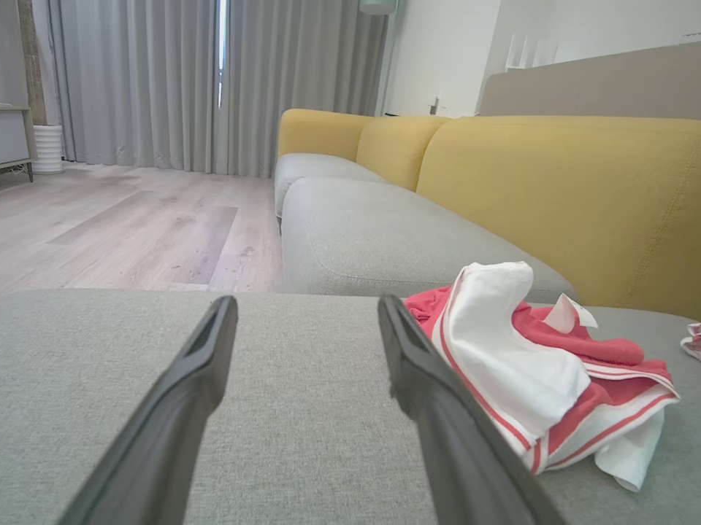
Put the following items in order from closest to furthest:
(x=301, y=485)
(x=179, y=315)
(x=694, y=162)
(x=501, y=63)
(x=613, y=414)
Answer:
(x=301, y=485), (x=613, y=414), (x=179, y=315), (x=694, y=162), (x=501, y=63)

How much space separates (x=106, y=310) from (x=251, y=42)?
137.46 inches

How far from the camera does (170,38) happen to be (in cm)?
297.5

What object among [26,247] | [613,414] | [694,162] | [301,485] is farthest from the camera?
[26,247]

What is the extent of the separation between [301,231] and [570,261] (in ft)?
2.03

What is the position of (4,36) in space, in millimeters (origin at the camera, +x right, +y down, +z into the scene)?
(-2455, -1639, 2221)

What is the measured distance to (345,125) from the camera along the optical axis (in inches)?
106.69

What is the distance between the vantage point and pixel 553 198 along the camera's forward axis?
36.61 inches

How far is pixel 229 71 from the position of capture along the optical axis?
3.18 meters

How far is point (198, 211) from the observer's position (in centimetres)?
208.6

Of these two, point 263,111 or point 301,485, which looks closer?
point 301,485

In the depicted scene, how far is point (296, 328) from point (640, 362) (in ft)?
0.99

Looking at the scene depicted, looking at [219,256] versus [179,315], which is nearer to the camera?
[179,315]

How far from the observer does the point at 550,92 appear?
1431mm

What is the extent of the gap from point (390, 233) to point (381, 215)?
6.38 inches

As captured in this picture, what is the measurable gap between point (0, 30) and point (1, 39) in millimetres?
55

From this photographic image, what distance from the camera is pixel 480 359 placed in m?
0.25

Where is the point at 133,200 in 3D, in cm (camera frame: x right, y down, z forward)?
(-137.6, -40.1, 213.1)

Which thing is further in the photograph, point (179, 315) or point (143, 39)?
point (143, 39)

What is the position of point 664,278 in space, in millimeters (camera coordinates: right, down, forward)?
(591, 32, 728)

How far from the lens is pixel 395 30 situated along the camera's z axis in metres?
3.16

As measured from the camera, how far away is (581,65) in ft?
4.27

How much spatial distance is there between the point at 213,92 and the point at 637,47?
119.18 inches
